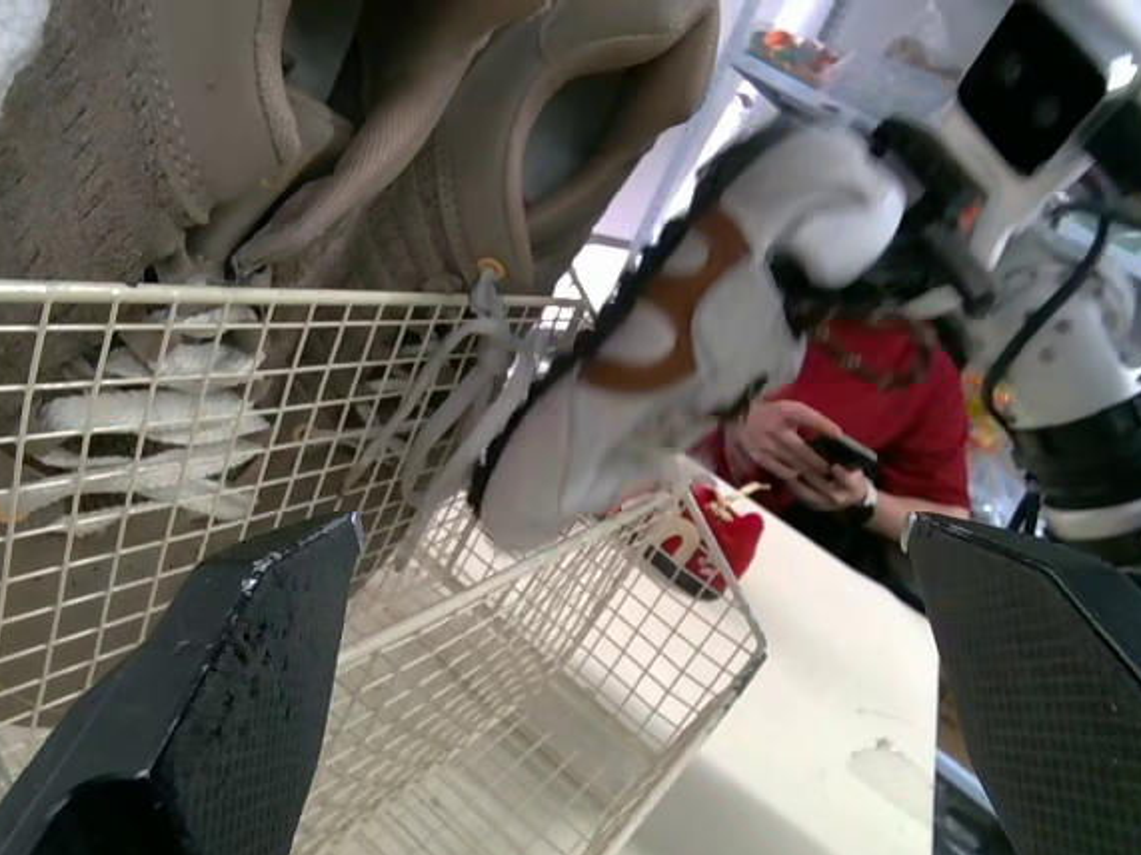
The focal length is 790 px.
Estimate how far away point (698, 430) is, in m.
0.249
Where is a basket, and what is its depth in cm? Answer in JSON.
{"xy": [524, 698], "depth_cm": 37.4}
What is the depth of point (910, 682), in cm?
59.1
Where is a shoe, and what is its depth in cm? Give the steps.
Position in the image: (692, 334)
Endpoints: (617, 292), (750, 398)
Apparent size = √((750 − 617)² + (398 − 292)²) = 170 px
Physical size ≈ 5.3 cm
Distance = focal length × physical size / apparent size = 790 × 5.3 / 170 = 24.6 cm
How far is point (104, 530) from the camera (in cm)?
18.4
